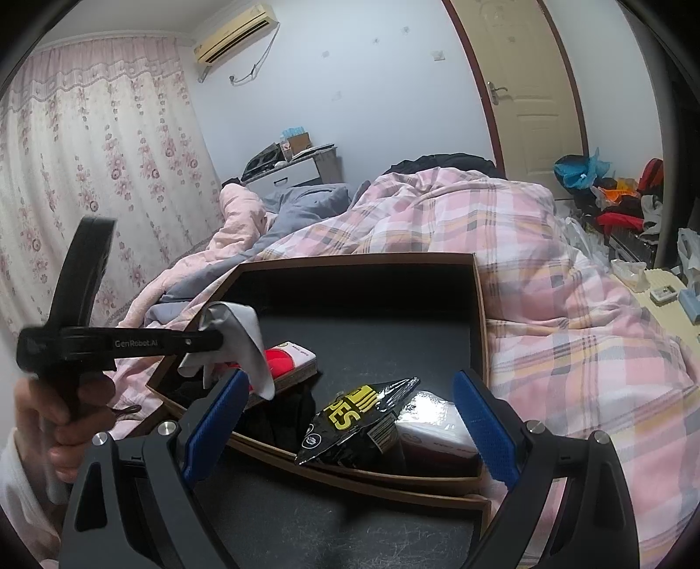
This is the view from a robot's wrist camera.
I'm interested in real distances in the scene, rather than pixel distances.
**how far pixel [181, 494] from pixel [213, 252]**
609 millimeters

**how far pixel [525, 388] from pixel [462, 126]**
2046 millimeters

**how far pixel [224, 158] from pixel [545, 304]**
2559 millimeters

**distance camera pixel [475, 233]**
278 millimeters

